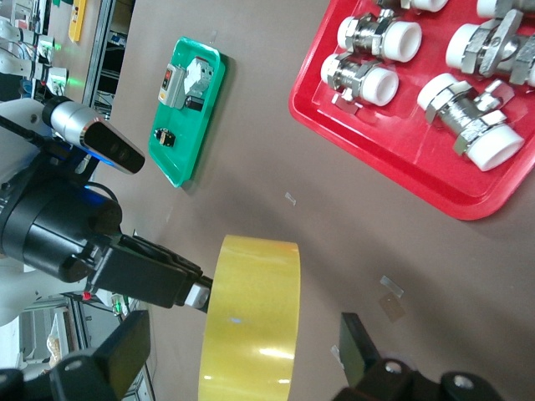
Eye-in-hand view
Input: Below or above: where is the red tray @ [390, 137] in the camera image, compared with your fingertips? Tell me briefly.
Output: In the camera image, the red tray @ [390, 137] is above the fingertips.
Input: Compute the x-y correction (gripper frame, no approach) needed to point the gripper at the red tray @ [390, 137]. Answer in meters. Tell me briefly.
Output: It's 0.165 meters right and 0.112 meters up.
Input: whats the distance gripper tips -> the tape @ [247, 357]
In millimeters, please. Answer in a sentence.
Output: The Euclidean distance from the gripper fingertips to the tape @ [247, 357] is 41 millimeters.
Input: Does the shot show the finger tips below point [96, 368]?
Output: No.
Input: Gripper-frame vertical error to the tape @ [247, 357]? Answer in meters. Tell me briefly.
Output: You'd move 0.034 meters down.
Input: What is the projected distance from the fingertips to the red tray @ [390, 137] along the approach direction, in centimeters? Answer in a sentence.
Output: Measured along the approach axis, the fingertips are short of the red tray @ [390, 137] by 25.4 centimeters.
